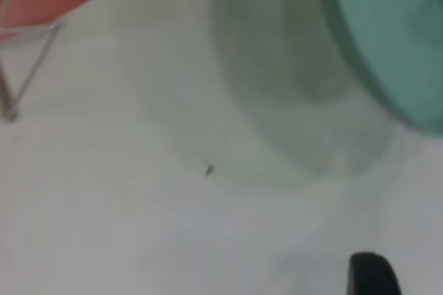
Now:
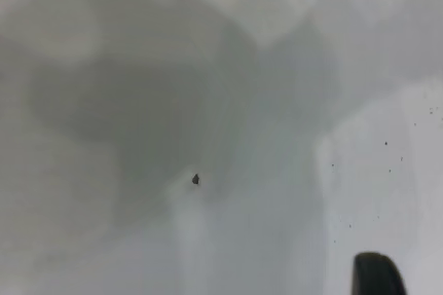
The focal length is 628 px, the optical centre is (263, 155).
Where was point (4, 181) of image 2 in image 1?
[91, 158]
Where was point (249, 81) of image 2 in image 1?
[250, 112]
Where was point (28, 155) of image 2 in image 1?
[104, 144]
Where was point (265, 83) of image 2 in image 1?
[263, 114]
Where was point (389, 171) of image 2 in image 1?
[369, 183]
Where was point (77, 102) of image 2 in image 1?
[134, 116]
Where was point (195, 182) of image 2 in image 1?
[213, 172]
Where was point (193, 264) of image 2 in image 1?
[213, 225]
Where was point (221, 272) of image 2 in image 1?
[233, 234]
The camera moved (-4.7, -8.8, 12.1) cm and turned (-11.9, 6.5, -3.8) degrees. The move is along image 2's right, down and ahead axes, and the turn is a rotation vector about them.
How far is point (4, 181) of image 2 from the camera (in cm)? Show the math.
In image 1: (91, 158)
Lens distortion: small
With the camera's turn undone = (91, 158) rotated by (11.9, -6.5, 3.8) degrees = (11, 8)
Shift in y = 8 − 181 = -173 px
Pixels from centre = 8 − 155 = -147 px
Depth = (focal length × move down − pixels from centre × move ahead) / shift = (628 × (-8.8) − (-147) × 12.1) / (-173) = (-5526.4 − (-1778.7)) / (-173) = -3747.7 / (-173) = 21.7 cm
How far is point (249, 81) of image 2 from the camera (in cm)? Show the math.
In image 1: (250, 112)
Lens distortion: small
With the camera's turn undone = (250, 112) rotated by (11.9, -6.5, 3.8) degrees = (184, -27)
Shift in y = -27 − 81 = -108 px
Pixels from centre = -27 − 155 = -182 px
Depth = (focal length × move down − pixels from centre × move ahead) / shift = (628 × (-8.8) − (-182) × 12.1) / (-108) = (-5526.4 − (-2202.2)) / (-108) = -3324.2 / (-108) = 30.8 cm
